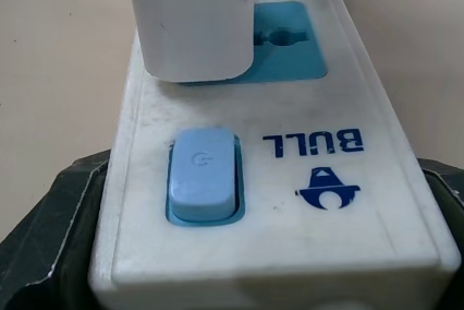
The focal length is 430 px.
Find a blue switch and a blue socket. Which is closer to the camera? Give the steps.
Blue switch: at (199, 174), depth ≈ 6.8 cm
Blue socket: at (290, 42), depth ≈ 10.2 cm
Depths: 6.8 < 10.2
Answer: blue switch
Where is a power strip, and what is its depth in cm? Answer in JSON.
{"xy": [248, 114], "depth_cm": 8.1}
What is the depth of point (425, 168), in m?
0.08
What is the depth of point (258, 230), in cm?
6.5
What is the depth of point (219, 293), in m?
0.06
